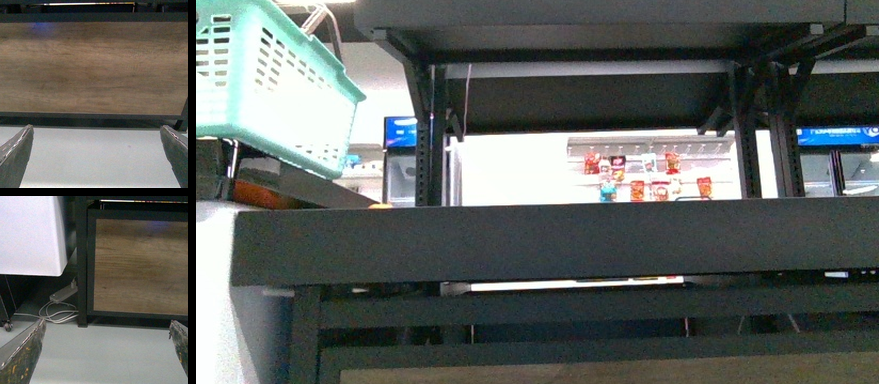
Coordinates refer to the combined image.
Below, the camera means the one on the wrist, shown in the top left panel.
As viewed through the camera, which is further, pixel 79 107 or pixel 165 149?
pixel 79 107

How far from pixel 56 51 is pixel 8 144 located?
0.556 m

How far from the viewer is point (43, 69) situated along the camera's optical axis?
62.5cm

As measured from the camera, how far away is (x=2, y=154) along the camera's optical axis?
0.069 meters

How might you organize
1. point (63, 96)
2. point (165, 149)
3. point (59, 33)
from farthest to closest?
point (63, 96)
point (59, 33)
point (165, 149)

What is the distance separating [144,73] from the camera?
2.115 ft

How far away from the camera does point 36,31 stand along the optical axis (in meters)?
0.549

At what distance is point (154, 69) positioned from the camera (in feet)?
2.096

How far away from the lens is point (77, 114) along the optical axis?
0.748 meters

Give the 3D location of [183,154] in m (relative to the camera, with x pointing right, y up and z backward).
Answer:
(0.046, -0.031, -0.082)

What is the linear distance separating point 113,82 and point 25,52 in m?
0.371

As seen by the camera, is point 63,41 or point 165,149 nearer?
point 165,149

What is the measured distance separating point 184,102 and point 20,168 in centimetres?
78.5

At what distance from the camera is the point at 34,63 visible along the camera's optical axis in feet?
2.005

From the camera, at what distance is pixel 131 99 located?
0.710m

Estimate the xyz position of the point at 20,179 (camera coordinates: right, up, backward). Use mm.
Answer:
(-40, -48, -82)

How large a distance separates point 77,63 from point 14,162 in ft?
1.848

